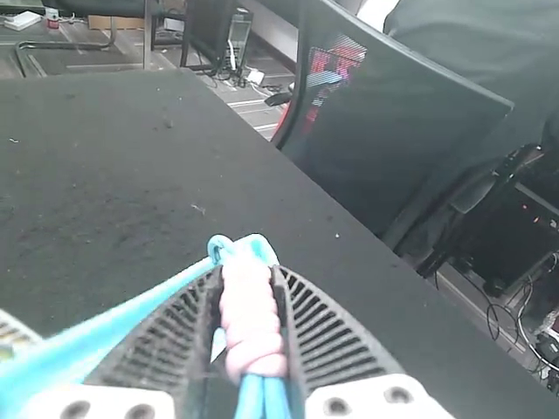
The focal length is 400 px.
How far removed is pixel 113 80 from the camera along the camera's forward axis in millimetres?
624

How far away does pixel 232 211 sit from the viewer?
49.0 centimetres

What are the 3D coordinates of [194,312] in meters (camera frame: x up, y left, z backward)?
(-0.028, 0.021, -0.105)

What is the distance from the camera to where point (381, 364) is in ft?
0.29

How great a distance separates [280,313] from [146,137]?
1.587 feet

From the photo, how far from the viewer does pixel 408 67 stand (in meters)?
0.63

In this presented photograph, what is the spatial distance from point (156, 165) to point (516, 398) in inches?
19.13

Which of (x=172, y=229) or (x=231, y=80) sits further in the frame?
(x=231, y=80)

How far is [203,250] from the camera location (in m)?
0.44

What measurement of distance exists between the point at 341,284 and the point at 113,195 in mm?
281

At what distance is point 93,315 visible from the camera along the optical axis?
35.5cm

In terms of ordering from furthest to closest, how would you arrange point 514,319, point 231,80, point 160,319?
1. point 231,80
2. point 514,319
3. point 160,319

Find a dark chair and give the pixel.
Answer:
(393, 131)

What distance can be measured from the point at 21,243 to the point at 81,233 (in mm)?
54

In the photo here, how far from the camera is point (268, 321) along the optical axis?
0.366 ft

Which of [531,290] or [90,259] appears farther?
[531,290]

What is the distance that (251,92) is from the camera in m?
2.15

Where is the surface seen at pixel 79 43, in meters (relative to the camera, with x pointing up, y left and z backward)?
(0.799, 0.947, -1.942)
